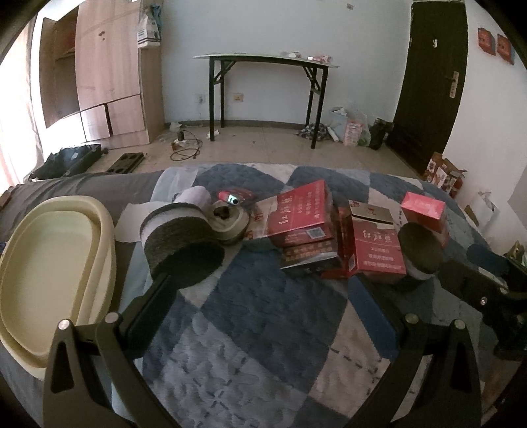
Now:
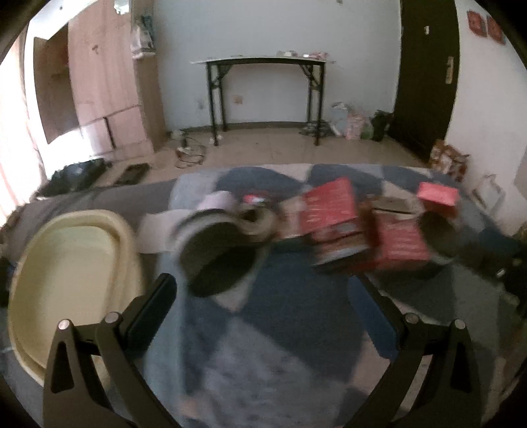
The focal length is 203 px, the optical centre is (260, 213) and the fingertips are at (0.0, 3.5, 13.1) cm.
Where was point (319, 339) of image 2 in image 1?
[281, 344]
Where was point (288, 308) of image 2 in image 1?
[251, 309]
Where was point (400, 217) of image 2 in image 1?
[380, 227]
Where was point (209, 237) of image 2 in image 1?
[177, 230]
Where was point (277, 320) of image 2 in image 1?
[239, 320]
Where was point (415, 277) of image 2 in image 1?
[391, 290]
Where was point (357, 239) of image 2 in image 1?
[327, 245]
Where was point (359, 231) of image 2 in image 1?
[332, 237]
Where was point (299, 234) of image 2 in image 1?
[270, 235]
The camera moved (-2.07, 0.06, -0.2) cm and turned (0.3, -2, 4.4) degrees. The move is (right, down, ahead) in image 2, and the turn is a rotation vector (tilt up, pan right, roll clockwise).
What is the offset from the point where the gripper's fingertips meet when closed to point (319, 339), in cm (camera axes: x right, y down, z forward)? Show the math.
In image 1: (281, 344)
Lens distortion: too large to triangulate
Depth by eye ≈ 14.5 cm
Right of the camera ≈ 5.1 cm
Down from the camera ≈ 10.9 cm
From the fingertips = (right, down, depth) - fingertips = (5.1, 10.9, 14.5) - (0.0, 3.5, 13.1) = (5.1, 7.4, 1.4) cm
Between the fingers? no
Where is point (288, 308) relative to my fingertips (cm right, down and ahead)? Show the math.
In image 1: (251, 309)
Lens distortion: too large to triangulate
Depth by eye ≈ 16.8 cm
Right of the camera ≈ 2.5 cm
Down from the camera ≈ 8.6 cm
From the fingertips = (right, down, depth) - fingertips = (2.5, 8.6, 16.8) - (0.0, 3.5, 13.1) = (2.5, 5.1, 3.7) cm
Between the fingers? no
